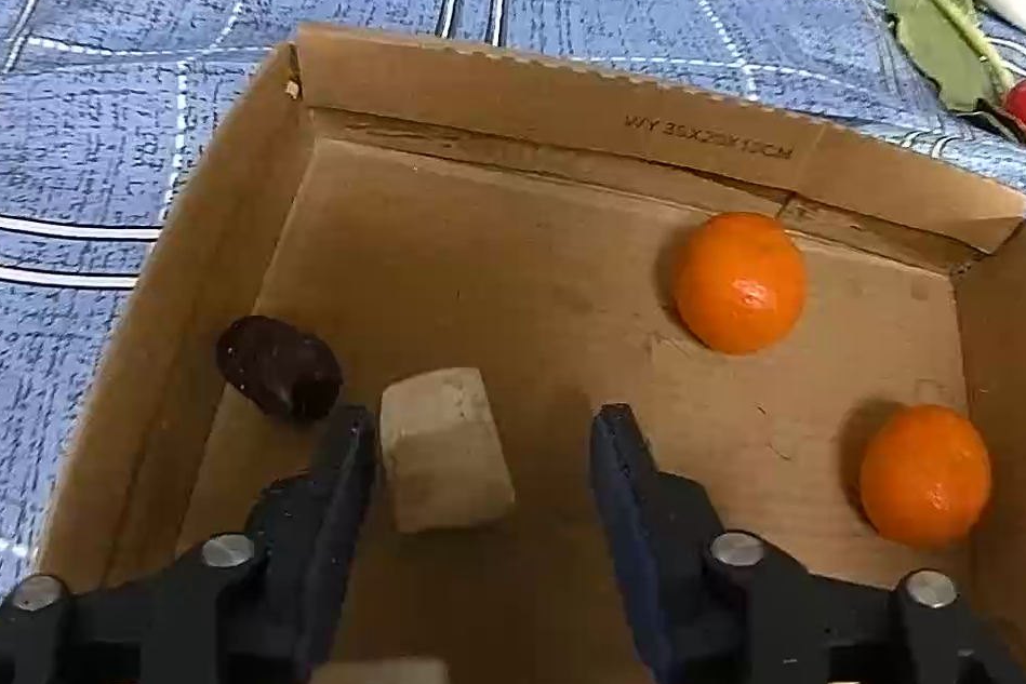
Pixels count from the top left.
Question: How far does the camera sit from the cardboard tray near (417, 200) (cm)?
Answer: ~16.6 cm.

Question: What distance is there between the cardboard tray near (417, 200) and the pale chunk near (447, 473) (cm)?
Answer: ~7.6 cm.

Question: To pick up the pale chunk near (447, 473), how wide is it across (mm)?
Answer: ~21 mm.

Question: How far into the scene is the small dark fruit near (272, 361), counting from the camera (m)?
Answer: ~0.128 m.

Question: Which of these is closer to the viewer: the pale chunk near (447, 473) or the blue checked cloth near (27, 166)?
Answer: The pale chunk.

